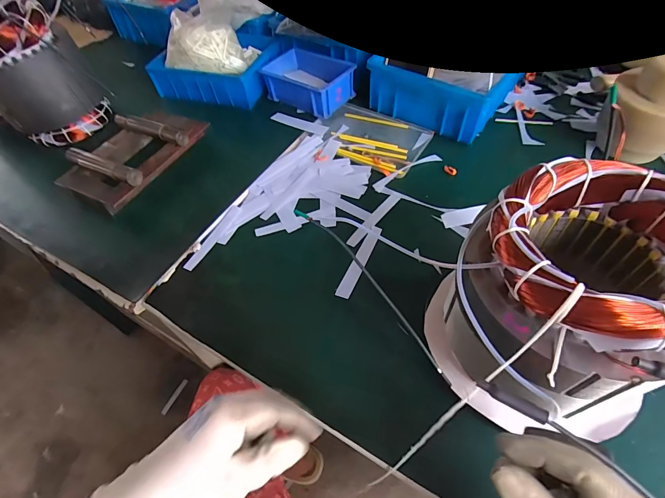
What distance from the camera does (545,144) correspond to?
1.801 ft

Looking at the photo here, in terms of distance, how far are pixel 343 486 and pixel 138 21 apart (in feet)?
4.054

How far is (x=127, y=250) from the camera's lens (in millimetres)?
489

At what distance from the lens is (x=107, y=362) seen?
1.253 meters

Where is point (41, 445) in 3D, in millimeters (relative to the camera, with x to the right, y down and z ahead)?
(-847, 573, 1047)

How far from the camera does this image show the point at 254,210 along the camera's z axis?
0.500m

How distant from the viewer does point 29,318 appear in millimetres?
1298

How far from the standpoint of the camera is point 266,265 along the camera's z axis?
445mm

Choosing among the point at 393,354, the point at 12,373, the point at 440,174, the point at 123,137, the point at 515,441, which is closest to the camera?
the point at 515,441

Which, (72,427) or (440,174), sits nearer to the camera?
(440,174)

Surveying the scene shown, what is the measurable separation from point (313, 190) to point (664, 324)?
0.406 meters

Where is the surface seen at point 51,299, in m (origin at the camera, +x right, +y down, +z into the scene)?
(-1.029, 0.186, 1.315)

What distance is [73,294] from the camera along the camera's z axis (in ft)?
4.227

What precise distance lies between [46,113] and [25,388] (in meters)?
1.049

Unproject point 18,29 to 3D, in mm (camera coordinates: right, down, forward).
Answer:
(-450, -315, 514)

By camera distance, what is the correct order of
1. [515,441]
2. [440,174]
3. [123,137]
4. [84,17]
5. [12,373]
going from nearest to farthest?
[515,441]
[440,174]
[123,137]
[84,17]
[12,373]

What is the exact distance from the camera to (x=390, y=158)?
1.778 feet

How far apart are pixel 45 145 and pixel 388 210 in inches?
23.94

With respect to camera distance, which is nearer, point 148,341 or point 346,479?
point 346,479

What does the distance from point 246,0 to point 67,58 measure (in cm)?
31.4

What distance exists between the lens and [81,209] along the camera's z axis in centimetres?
51.4

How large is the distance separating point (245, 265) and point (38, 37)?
47.7 centimetres

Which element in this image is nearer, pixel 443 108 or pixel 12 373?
pixel 443 108
